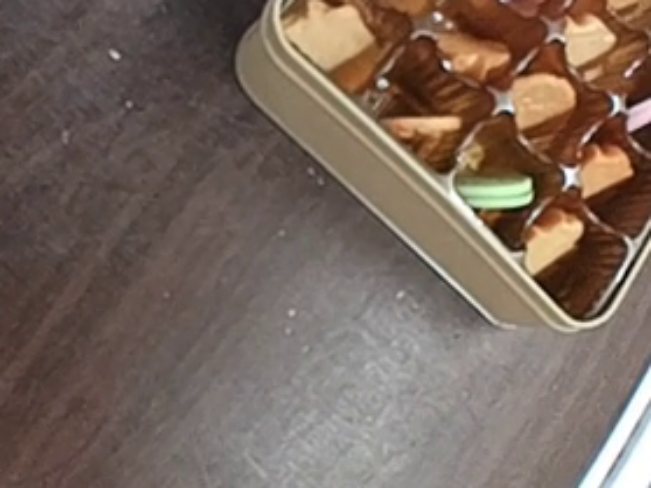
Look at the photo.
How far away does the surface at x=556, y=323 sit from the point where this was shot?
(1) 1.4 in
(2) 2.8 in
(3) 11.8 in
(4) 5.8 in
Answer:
3
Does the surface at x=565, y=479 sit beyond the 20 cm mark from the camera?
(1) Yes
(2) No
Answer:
1
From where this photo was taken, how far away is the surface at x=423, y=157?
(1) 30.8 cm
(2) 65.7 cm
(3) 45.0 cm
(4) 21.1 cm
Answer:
1
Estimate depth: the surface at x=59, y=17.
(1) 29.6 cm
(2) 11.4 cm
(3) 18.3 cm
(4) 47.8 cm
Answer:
1
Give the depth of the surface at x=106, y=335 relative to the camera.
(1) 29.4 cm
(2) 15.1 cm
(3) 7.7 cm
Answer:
1
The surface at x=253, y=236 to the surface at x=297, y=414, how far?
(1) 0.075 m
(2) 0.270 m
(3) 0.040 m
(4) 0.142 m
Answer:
1
